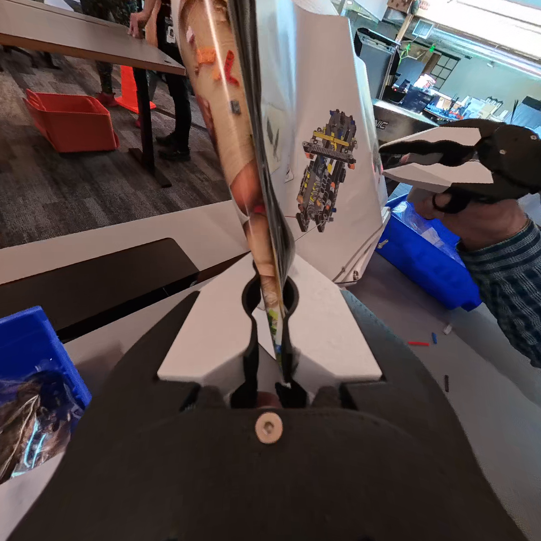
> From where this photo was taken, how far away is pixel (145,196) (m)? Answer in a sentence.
The camera is 1.61 m from pixel (145,196).
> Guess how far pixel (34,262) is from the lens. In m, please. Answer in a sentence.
It's roughly 0.31 m from the lens.
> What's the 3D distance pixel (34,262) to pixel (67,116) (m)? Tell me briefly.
Straight line: 1.89 m.
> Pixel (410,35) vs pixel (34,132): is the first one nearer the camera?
Nope.
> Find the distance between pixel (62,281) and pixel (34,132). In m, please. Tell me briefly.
About 2.28 m.
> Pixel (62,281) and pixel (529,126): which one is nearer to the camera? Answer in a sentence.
That's pixel (62,281).
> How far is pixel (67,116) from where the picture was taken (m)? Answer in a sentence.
Its depth is about 1.52 m.
